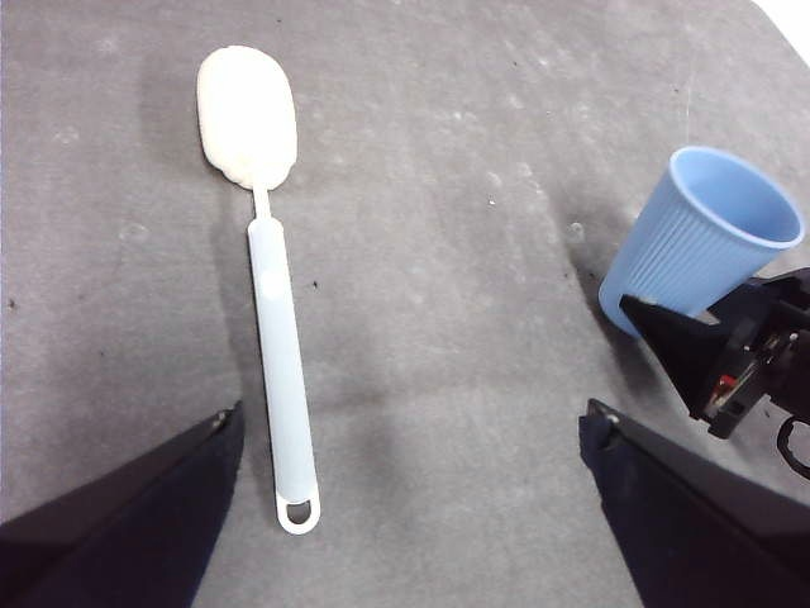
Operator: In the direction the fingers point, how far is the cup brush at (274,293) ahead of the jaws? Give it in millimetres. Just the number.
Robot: 166
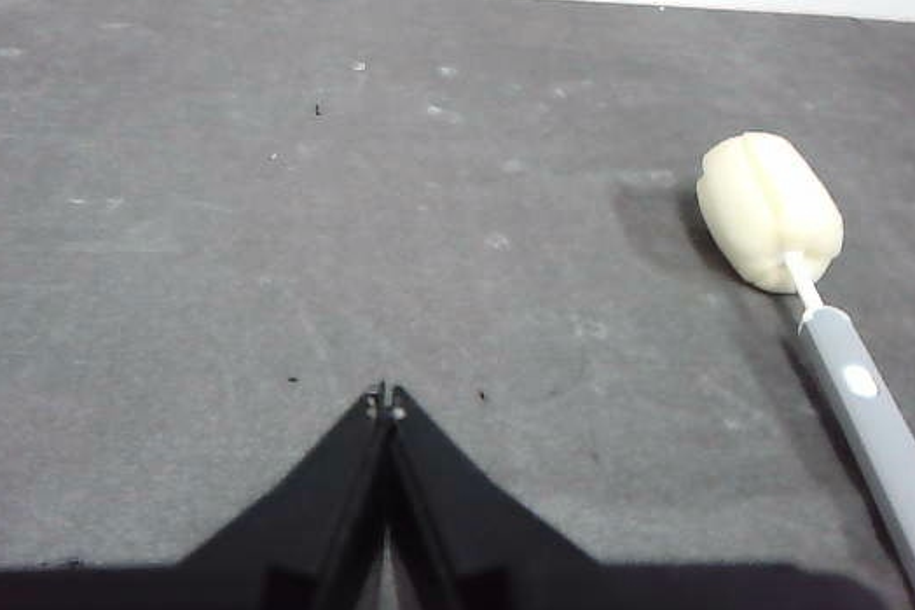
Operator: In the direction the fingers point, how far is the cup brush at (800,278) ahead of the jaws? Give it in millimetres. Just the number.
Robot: 203
